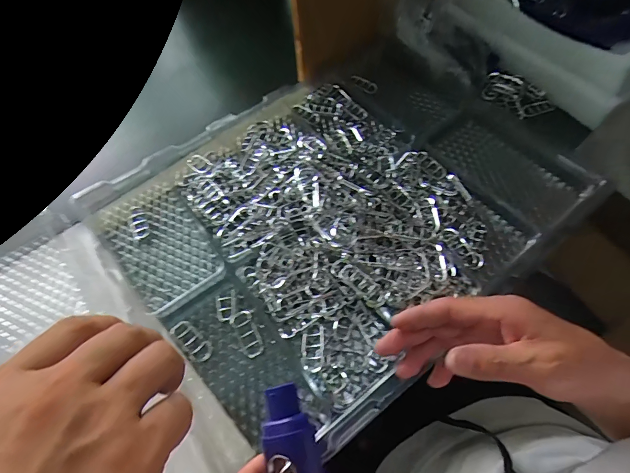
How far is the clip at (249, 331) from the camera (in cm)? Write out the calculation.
Edges: (237, 312), (258, 356)
Real size ≈ 5.3 cm
Apparent size = √((258 - 237)² + (356 - 312)²) = 49 px
Focal length ≈ 350 px
Depth = focal length × real size / apparent size = 350 × 5.3 / 49 = 37.9 cm
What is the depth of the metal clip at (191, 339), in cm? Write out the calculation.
Edges: (174, 325), (208, 359)
Real size ≈ 5.3 cm
Apparent size = √((208 - 174)² + (359 - 325)²) = 48 px
Depth = focal length × real size / apparent size = 350 × 5.3 / 48 = 38.6 cm
